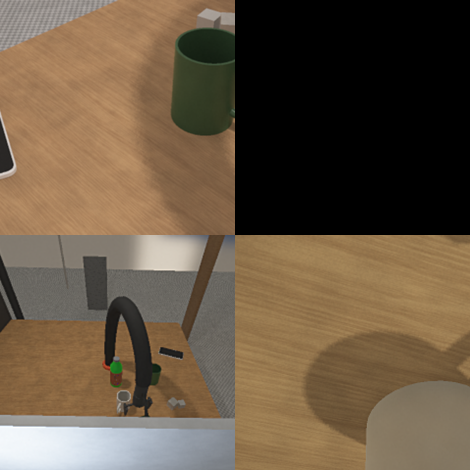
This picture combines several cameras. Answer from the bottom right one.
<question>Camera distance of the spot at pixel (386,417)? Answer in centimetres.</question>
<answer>It's roughly 17.3 cm from the lens.</answer>
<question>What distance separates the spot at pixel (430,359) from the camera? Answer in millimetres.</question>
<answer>Roughly 167 mm.</answer>
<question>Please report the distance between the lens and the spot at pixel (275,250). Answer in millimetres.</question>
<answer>It's about 139 mm away.</answer>
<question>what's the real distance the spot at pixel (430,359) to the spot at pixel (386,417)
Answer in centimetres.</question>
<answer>The distance is about 3.3 cm.</answer>
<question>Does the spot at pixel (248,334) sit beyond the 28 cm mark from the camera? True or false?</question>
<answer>False</answer>
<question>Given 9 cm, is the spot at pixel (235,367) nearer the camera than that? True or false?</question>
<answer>False</answer>
